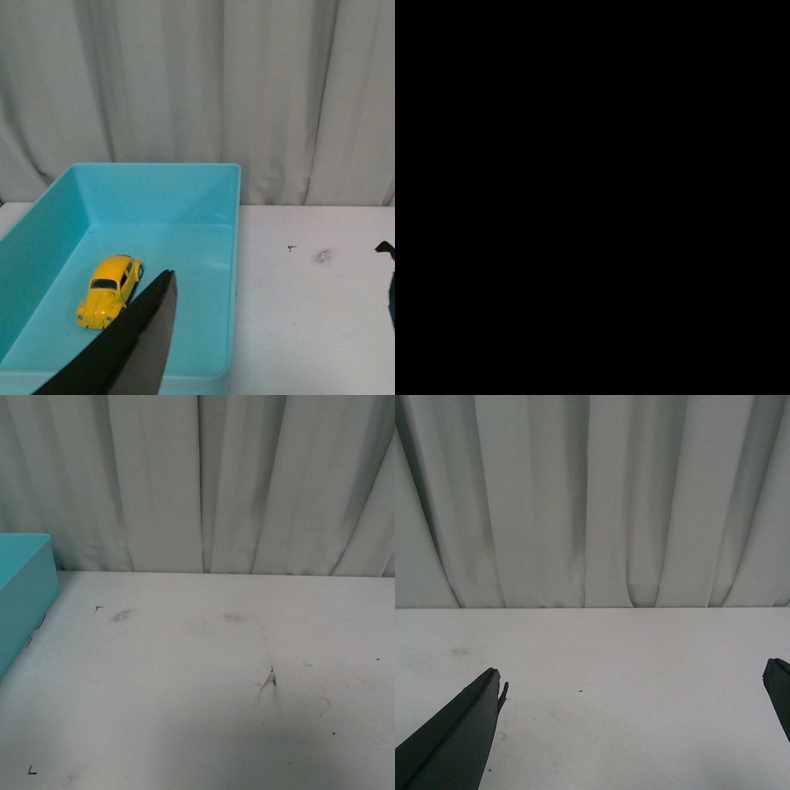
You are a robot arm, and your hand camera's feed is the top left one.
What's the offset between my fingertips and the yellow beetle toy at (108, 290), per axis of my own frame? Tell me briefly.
149 mm to the left, 210 mm down and 206 mm forward in the gripper frame.
